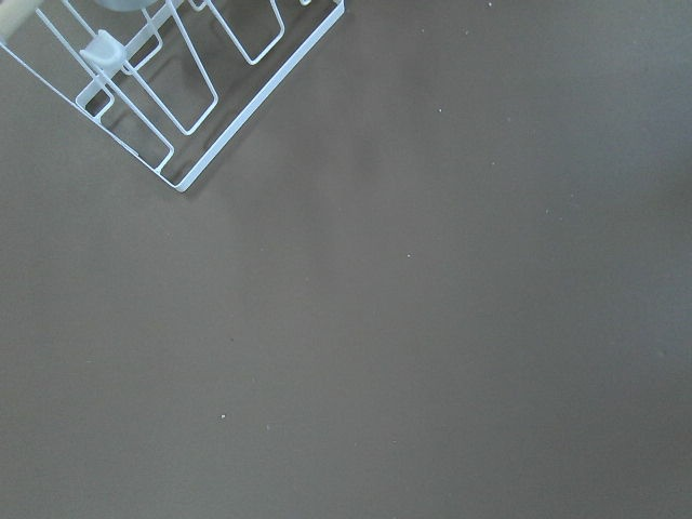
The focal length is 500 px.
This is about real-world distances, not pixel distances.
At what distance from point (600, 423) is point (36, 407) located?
46.5 cm

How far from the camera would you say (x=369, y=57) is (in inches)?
17.95

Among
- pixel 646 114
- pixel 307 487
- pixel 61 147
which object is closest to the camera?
pixel 307 487

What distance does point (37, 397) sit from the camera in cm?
42.8

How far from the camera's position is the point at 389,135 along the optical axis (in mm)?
444

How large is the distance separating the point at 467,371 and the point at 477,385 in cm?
1.3

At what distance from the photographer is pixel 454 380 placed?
0.408 m

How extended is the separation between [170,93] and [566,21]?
36.4 cm

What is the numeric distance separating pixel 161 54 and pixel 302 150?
16.5 centimetres

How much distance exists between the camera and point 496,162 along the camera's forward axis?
0.433 metres

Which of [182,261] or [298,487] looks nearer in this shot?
[298,487]

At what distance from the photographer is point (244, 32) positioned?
0.466 meters

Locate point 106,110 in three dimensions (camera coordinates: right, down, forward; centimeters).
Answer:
(-22.2, -14.0, 46.4)

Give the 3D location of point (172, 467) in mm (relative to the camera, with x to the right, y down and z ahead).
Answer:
(-143, 168, 412)

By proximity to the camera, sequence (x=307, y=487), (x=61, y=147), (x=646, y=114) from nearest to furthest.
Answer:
(x=307, y=487)
(x=646, y=114)
(x=61, y=147)

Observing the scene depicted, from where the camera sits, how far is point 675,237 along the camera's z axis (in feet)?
1.358

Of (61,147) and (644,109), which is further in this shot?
(61,147)

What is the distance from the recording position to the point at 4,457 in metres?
0.422

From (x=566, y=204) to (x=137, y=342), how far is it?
382mm

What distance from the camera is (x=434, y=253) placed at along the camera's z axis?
425 mm

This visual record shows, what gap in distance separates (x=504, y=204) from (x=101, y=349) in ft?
1.201

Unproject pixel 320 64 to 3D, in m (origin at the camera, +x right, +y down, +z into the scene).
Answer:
(-0.024, -0.180, 0.458)

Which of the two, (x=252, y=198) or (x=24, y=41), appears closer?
(x=252, y=198)
